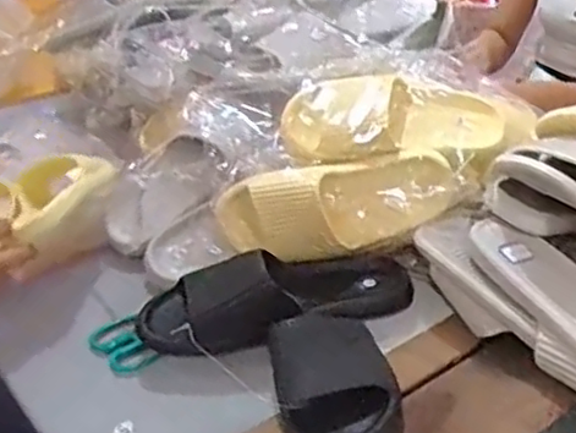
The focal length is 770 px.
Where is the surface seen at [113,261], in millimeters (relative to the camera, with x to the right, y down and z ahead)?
(-217, 55, 965)

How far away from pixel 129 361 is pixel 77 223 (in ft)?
0.600

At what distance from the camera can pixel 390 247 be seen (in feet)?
2.704

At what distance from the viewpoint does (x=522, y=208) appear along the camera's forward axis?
2.616 ft

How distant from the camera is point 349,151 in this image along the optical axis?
2.735 feet

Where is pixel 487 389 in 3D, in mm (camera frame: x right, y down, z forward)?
(192, 167, 733)

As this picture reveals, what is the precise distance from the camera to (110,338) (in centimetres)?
79.6

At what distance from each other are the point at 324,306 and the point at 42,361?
29.7 centimetres

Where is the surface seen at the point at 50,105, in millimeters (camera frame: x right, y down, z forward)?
(-409, -192, 1344)

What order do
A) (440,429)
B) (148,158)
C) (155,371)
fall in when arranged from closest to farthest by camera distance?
(440,429), (155,371), (148,158)

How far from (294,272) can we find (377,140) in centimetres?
16.4

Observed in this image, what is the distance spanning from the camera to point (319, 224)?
0.798 metres

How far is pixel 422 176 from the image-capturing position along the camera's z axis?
2.604 ft

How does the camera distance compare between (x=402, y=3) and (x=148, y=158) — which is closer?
(x=148, y=158)

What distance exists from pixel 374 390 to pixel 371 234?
0.617 feet

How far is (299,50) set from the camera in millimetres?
896

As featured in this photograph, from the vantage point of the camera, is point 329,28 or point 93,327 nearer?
point 93,327

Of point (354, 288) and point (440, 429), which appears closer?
point (440, 429)

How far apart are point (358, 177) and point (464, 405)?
9.65 inches

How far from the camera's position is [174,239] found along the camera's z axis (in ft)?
2.842

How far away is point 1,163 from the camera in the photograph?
3.429 ft

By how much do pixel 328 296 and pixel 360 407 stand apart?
0.482ft

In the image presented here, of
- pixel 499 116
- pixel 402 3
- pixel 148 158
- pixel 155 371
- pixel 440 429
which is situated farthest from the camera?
pixel 402 3
